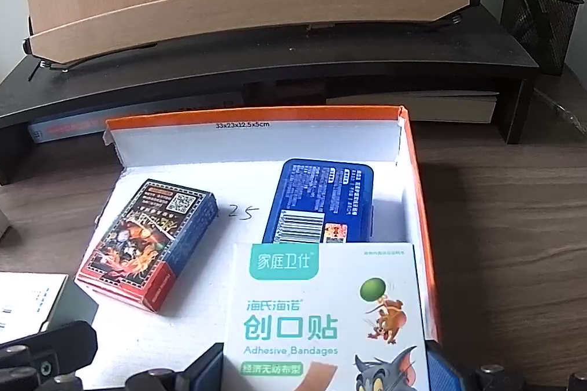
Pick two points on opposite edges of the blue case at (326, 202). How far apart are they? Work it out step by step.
Actual size ≈ 5.7 cm
Endpoints: (273, 200), (372, 204)
Apparent size = √((372 - 273)² + (204 - 200)²) = 99 px
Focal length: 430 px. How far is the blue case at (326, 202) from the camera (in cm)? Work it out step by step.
Depth = focal length × actual size / apparent size = 430 × 5.7 / 99 = 24.8 cm
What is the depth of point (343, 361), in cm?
12.4
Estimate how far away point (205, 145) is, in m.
0.311
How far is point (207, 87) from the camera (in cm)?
28.7
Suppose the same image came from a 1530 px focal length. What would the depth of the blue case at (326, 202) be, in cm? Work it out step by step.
Depth = focal length × actual size / apparent size = 1530 × 5.7 / 99 = 88.1 cm
